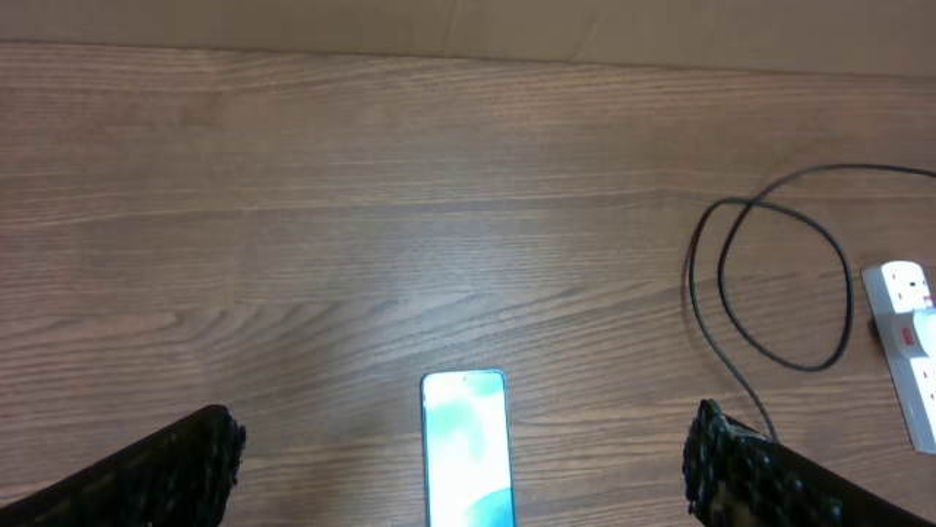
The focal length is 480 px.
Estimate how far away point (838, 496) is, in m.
0.062
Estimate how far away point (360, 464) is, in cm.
40.6
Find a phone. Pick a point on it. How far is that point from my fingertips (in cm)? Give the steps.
Where the fingertips would meet: at (464, 433), depth ≈ 9.5 cm
Phone: at (465, 434), depth ≈ 42.3 cm
Ahead = object depth - fingertip depth = 42.3 - 9.5 = 32.8 cm
Right of the fingertips ≈ -0.2 cm
Down from the fingertips ≈ 11.7 cm
Total distance = sqrt(ahead^2 + right^2 + down^2) = sqrt(32.8^2 + (-0.2)^2 + 11.7^2) = 34.8 cm
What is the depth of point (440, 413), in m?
0.422
